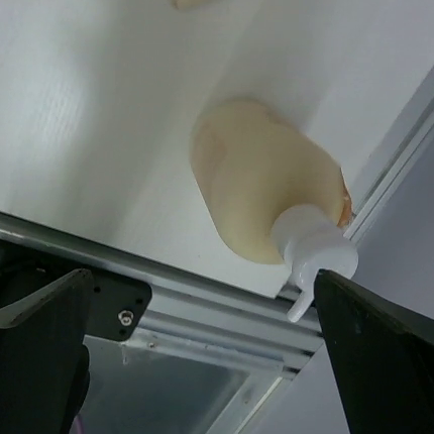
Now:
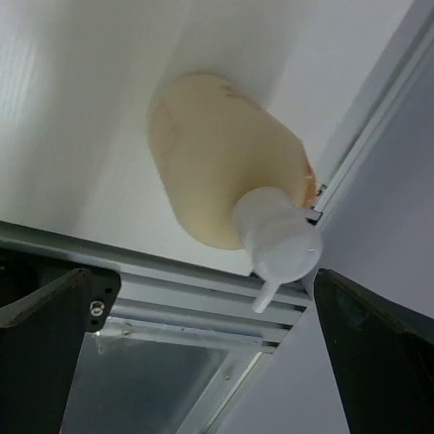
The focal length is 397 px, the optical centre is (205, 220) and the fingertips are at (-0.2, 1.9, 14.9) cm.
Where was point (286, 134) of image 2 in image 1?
[324, 157]
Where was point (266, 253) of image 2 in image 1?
[304, 264]
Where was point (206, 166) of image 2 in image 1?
[250, 183]
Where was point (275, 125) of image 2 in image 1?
[314, 148]
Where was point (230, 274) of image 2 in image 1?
[258, 295]
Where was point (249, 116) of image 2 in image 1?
[291, 139]
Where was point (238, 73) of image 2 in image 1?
[279, 101]
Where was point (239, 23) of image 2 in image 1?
[283, 57]
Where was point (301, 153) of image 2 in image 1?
[338, 175]
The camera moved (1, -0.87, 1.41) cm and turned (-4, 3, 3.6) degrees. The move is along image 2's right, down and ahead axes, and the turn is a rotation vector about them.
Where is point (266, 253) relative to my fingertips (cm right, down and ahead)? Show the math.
Match in image 1: (304, 264)
Lens distortion: small
Without the rotation = (304, 264) rotated by (4, -3, -3.6) degrees = (283, 230)
Shift in y = 230 - 253 = -23 px
Pixels from centre = 230 - 220 = 10 px
Depth = (focal length * move down - pixels from centre * move ahead) / shift = (397 * (-0.87) - 10 * 1.41) / (-23) = (-345.39 - 14.1) / (-23) = -359.49 / (-23) = 15.6 cm
Right of the camera = (x - centre x) * depth / focal length = (266 - 205) * 15.6 / 397 = 2.4 cm
Down from the camera = (y - centre y) * depth / focal length = (253 - 220) * 15.6 / 397 = 1.3 cm
Offset = (right, down, depth) - fingertips = (2.4, 1.3, 15.6) - (-0.2, 1.9, 14.9) = (2.6, -0.6, 0.7) cm
Would closing now pinch that exact spot? maybe
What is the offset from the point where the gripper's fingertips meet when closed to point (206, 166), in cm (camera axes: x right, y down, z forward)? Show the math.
Match in image 1: (250, 183)
Lens distortion: small
Without the rotation = (250, 183) rotated by (4, -3, -3.6) degrees = (226, 153)
Shift in x = 226 - 206 = 20 px
Pixels from centre = 226 - 205 = 21 px
Depth = (focal length * move right - pixels from centre * move ahead) / shift = (397 * 1 - 21 * 1.41) / 20 = (397 - 29.61) / 20 = 367.39 / 20 = 18.4 cm
Right of the camera = (x - centre x) * depth / focal length = (206 - 205) * 18.4 / 397 = 0.0 cm
Down from the camera = (y - centre y) * depth / focal length = (166 - 220) * 18.4 / 397 = -2.5 cm
Offset = (right, down, depth) - fingertips = (0.0, -2.5, 18.4) - (-0.2, 1.9, 14.9) = (0.2, -4.4, 3.5) cm
Would closing now pinch that exact spot? no
